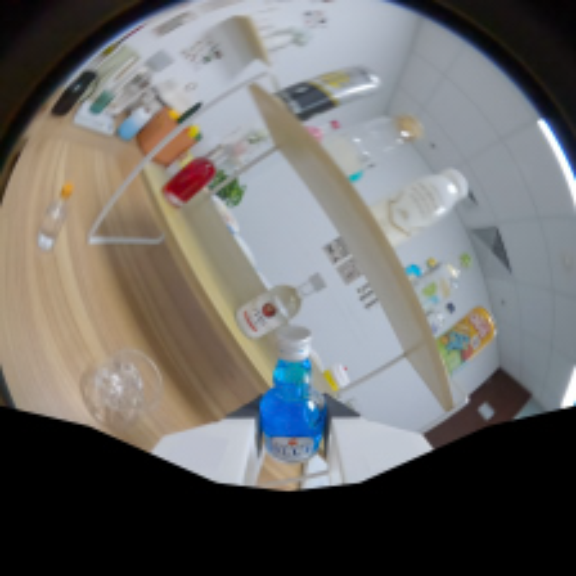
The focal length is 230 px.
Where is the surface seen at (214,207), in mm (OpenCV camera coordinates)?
(-140, -158, 393)

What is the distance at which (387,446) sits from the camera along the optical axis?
0.202 feet

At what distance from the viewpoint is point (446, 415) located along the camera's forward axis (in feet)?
0.64

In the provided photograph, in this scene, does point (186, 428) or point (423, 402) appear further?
point (423, 402)

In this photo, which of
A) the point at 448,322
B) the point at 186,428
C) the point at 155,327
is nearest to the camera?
the point at 186,428

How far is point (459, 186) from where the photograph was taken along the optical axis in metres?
0.18

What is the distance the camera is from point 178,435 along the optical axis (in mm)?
68

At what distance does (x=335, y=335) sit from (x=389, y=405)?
1.13 metres

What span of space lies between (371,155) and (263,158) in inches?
9.65

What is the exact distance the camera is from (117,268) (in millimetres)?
287

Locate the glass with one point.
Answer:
(119, 387)

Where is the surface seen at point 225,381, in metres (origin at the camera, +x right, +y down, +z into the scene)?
(-0.121, 0.178, 0.395)

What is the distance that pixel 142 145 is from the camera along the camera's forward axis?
50.3cm

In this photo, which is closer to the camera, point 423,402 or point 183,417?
point 183,417

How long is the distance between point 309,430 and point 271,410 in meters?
0.02

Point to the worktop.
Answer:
[78, 297]

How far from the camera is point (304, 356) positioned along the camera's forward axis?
0.09 meters

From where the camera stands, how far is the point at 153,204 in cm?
21.1

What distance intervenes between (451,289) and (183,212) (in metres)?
0.33
